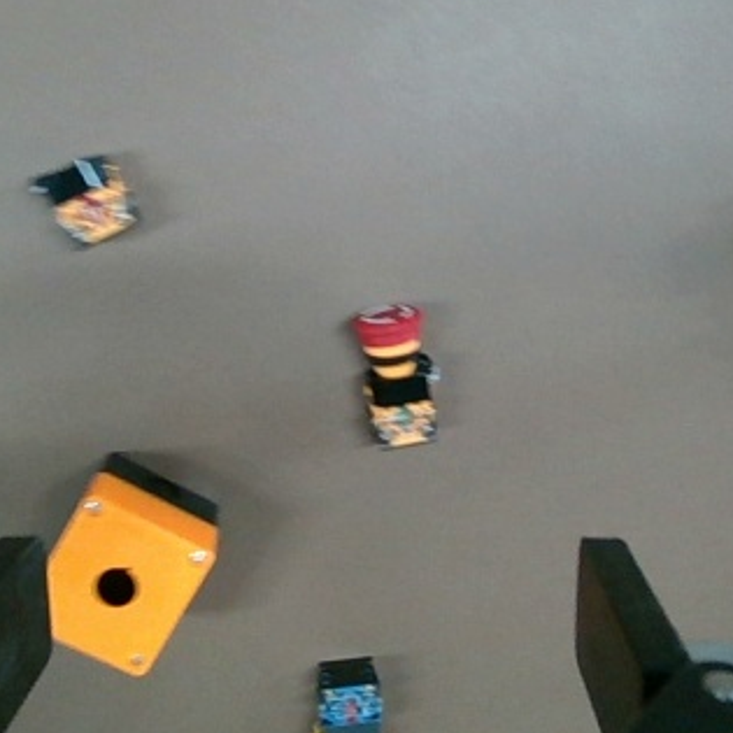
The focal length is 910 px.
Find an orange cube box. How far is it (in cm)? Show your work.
Pixel: (129, 566)
Edges: (62, 536), (189, 604)
Span in pixels = sqrt((189 - 62)^2 + (604 - 536)^2) = 144 px
Actual span ≈ 7.3 cm
Distance = focal length * actual span / span in pixels = 910 * 7.3 / 144 = 46.1 cm
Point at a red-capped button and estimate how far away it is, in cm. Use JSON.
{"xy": [347, 731], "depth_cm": 52.4}
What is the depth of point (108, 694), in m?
0.532
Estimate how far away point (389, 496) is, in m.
0.536
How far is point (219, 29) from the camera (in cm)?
48.4
